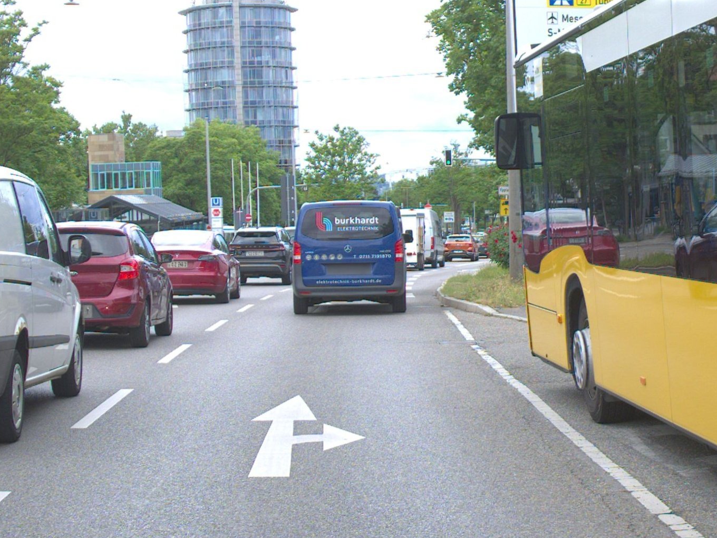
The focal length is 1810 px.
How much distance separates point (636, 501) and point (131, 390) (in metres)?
7.40

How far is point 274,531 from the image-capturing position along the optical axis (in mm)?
8953

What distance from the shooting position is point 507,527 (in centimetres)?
895

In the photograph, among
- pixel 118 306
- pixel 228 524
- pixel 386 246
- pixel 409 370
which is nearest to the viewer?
pixel 228 524

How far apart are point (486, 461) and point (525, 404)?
346 centimetres

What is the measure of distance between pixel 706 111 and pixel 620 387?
3.92 m

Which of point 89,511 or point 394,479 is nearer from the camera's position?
point 89,511

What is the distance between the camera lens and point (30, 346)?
1211cm

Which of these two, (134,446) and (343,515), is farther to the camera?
(134,446)

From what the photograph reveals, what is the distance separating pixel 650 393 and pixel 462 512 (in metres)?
2.06

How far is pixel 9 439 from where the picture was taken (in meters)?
11.8

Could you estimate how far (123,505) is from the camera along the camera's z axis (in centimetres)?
982

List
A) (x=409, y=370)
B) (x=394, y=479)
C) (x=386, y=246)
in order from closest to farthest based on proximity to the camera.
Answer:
1. (x=394, y=479)
2. (x=409, y=370)
3. (x=386, y=246)

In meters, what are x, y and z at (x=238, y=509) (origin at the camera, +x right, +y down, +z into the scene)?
(-0.64, 1.28, 9.70)

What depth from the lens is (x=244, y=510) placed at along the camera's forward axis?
9614 mm

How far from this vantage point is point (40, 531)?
29.6 ft

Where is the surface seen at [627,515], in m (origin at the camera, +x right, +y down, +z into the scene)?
(1.39, 1.26, 9.33)

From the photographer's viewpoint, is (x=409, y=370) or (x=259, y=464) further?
(x=409, y=370)

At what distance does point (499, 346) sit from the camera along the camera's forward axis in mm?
21918

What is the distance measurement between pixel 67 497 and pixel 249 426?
349 cm

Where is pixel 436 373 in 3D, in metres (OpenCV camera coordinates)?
(0.78, 1.04, 18.07)

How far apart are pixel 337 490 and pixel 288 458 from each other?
1501mm

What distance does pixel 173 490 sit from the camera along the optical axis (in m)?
10.3
